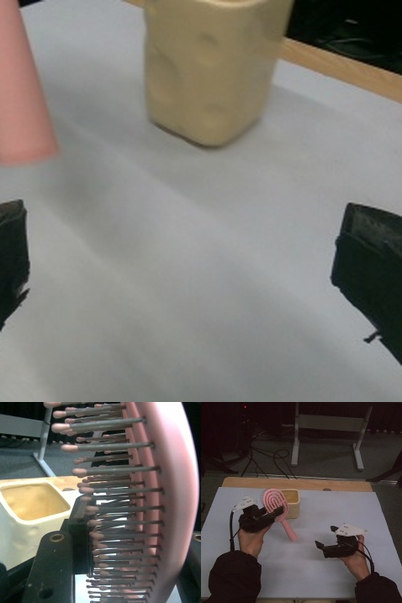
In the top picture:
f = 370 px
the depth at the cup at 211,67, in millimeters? about 239 millimeters
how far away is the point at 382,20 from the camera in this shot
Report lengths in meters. about 1.568 meters
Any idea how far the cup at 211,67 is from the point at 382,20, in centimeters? about 163.1 centimeters
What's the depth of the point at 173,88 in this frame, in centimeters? about 26.6 centimeters
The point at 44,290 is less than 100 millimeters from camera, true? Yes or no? no
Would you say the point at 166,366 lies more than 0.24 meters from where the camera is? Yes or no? no
